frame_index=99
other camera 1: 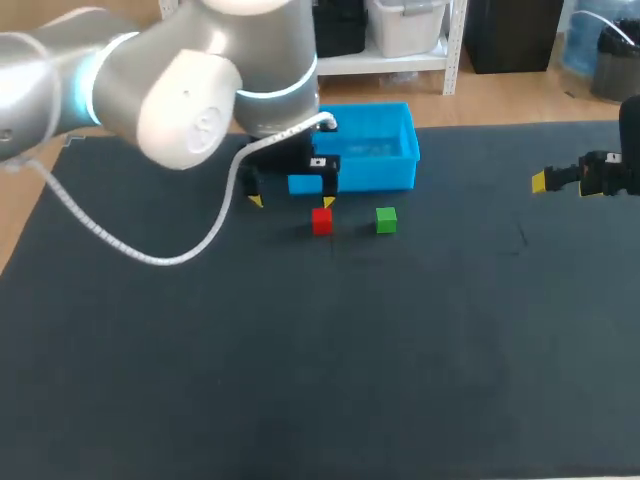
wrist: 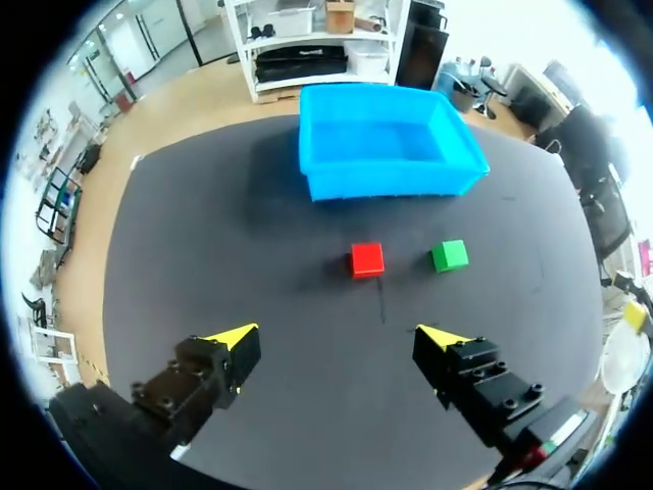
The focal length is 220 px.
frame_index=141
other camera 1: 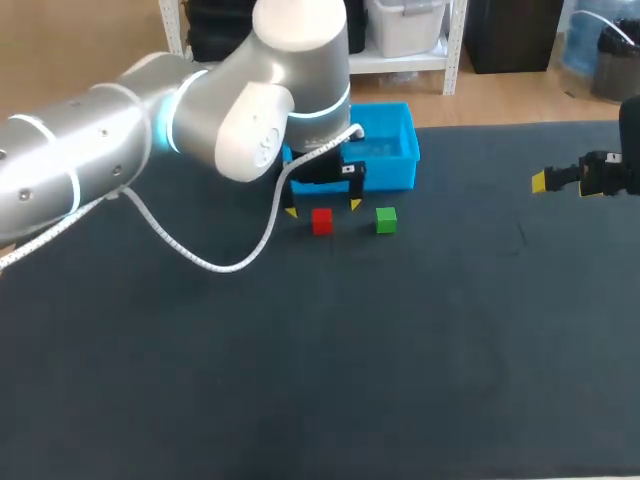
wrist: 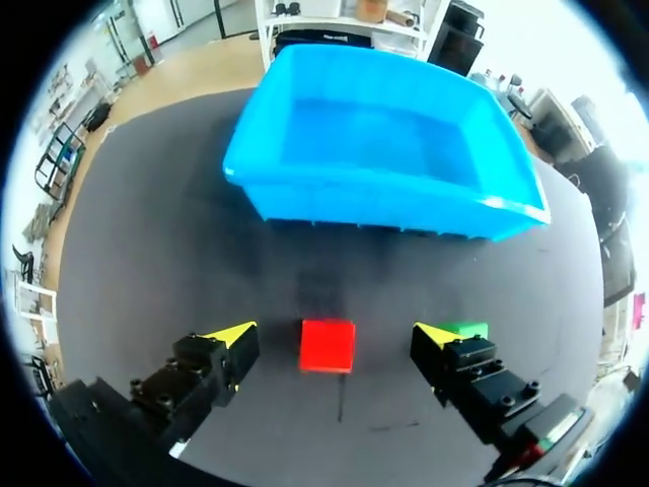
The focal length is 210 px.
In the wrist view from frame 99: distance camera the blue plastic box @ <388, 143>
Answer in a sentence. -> The camera sees the blue plastic box @ <388, 143> at a depth of 292 millimeters.
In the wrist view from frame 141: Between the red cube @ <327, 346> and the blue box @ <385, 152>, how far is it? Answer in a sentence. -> The estimated distance from the red cube @ <327, 346> to the blue box @ <385, 152> is 166 millimeters.
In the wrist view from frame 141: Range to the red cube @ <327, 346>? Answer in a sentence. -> The red cube @ <327, 346> appears at a camera distance of 112 millimeters.
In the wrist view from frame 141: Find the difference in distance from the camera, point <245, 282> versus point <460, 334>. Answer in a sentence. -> The camera's distance to point <245, 282> is greater than its distance to point <460, 334> by 30 millimeters.
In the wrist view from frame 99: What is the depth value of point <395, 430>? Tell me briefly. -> The depth at point <395, 430> is 177 millimeters.
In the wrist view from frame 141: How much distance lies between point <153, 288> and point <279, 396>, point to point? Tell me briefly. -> The Euclidean distance from point <153, 288> to point <279, 396> measures 139 millimeters.
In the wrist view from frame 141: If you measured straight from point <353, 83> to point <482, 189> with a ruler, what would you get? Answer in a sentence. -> The direct distance between point <353, 83> and point <482, 189> works out to 173 millimeters.
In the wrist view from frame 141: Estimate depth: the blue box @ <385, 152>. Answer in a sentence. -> Measured from the camera, the blue box @ <385, 152> is 179 millimeters away.
